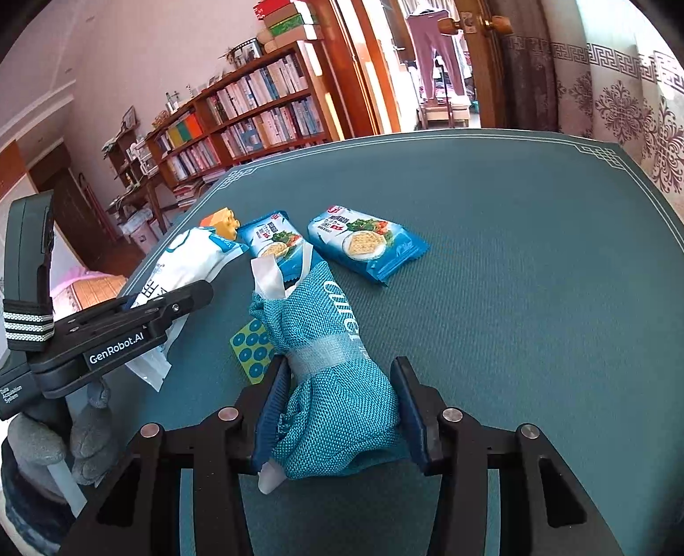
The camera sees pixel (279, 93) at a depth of 45.9 in.
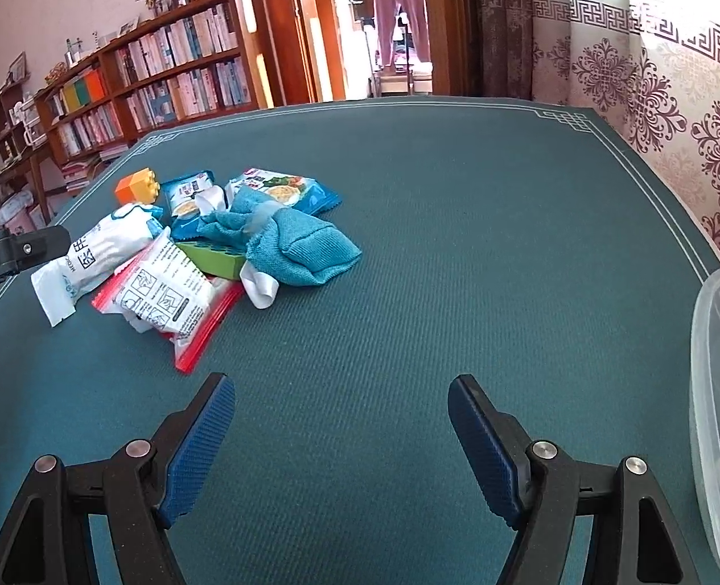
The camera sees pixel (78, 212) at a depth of 14.1 in.
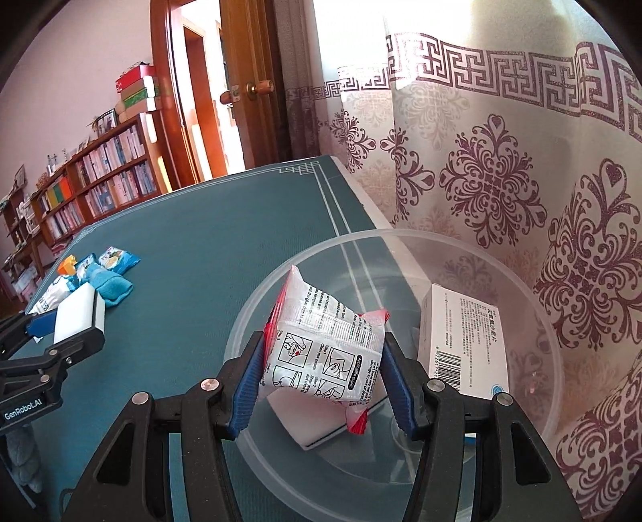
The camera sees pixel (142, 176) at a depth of 45.7 in.
